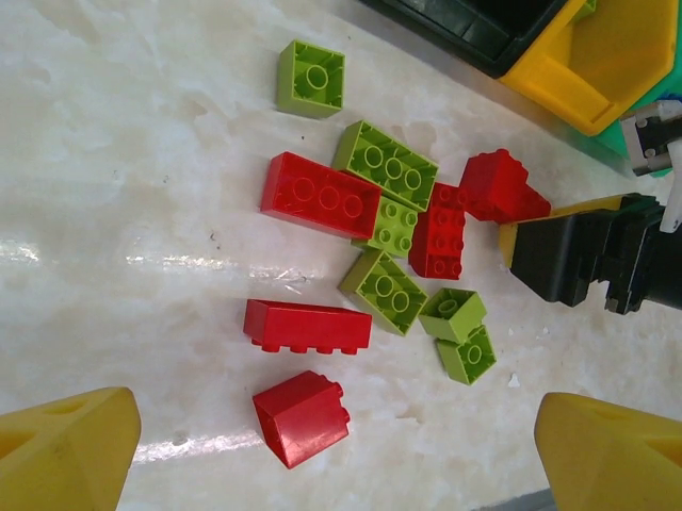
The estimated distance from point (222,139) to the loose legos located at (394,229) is 11 centimeters.
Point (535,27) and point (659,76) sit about 12 centimeters from each other.
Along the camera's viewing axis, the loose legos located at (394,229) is 26 centimeters out.
